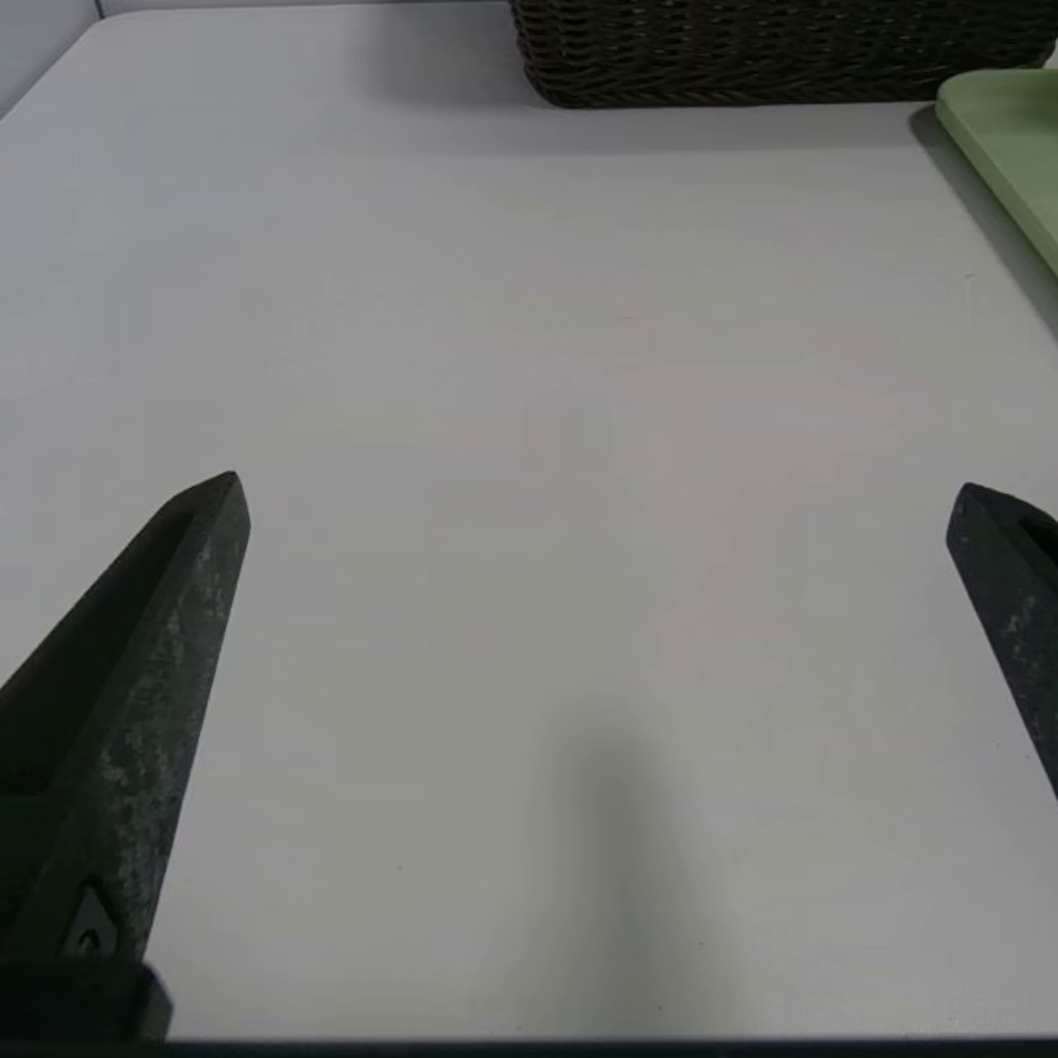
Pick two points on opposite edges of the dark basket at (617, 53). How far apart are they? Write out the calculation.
Real span ≈ 23.5 cm
Opposite edges: (523, 53), (1049, 53)
Span in the image = 1049 − 523 = 526 px
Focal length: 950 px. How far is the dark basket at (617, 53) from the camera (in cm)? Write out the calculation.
Depth = focal length × real span ÷ span in the image = 950 × 23.5 ÷ 526 = 42.4 cm
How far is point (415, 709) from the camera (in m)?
0.204
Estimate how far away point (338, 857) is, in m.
0.181
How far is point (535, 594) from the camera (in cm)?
22.6
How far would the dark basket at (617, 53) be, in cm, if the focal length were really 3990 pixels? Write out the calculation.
Depth = focal length × real span ÷ span in the image = 3990 × 23.5 ÷ 526 = 178.3 cm
